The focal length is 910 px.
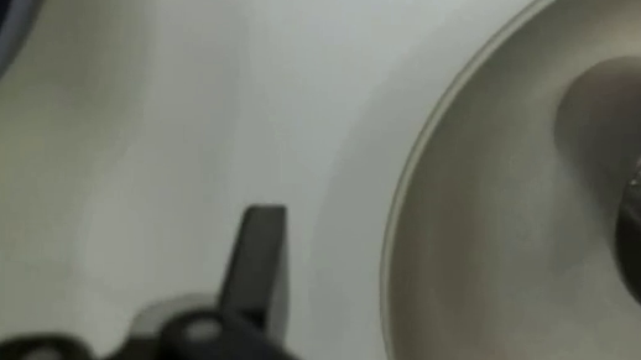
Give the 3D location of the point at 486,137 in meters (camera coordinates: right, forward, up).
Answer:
(0.052, 0.283, 0.013)

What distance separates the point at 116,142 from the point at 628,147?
16.7cm

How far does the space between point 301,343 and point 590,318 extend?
0.335ft

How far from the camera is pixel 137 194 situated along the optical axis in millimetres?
312

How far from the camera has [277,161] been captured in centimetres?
30.7

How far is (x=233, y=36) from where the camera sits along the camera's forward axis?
0.293 metres

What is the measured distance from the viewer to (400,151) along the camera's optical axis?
305 millimetres

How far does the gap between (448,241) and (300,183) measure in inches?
2.15

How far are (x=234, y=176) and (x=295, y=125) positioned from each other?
0.027 metres

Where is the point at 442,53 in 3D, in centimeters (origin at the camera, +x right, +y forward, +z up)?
(4.0, 29.3, 4.1)

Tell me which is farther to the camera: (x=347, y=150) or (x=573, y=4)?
(x=347, y=150)

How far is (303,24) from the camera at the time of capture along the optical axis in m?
0.291

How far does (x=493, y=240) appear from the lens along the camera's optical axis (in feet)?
0.983

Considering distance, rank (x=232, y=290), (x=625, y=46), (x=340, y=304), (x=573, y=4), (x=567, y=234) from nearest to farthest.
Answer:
(x=232, y=290)
(x=573, y=4)
(x=625, y=46)
(x=567, y=234)
(x=340, y=304)

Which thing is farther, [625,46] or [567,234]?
[567,234]

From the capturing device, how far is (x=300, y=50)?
11.57 inches

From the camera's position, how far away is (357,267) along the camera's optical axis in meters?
0.319

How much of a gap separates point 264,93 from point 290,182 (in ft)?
0.105

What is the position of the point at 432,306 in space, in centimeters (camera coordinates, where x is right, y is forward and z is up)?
(3.6, 29.2, -4.0)

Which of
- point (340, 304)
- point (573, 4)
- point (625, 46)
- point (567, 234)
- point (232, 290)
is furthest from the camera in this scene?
point (340, 304)

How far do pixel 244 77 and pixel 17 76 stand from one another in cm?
7.3

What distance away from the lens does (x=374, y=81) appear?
0.297m

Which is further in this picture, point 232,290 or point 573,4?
point 573,4
